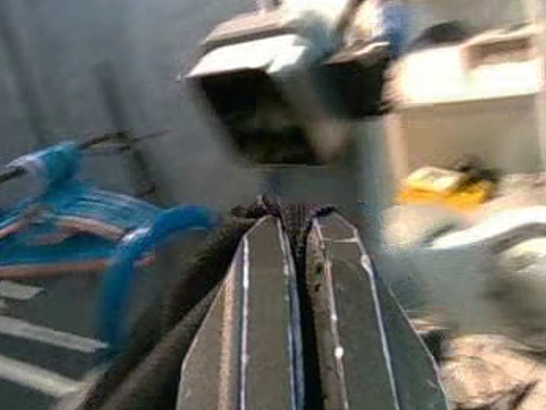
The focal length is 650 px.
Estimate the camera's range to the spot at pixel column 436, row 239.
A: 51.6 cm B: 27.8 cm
B
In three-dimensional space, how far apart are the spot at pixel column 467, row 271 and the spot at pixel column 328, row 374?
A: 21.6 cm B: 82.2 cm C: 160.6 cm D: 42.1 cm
A
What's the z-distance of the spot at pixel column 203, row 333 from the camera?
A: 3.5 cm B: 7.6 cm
B
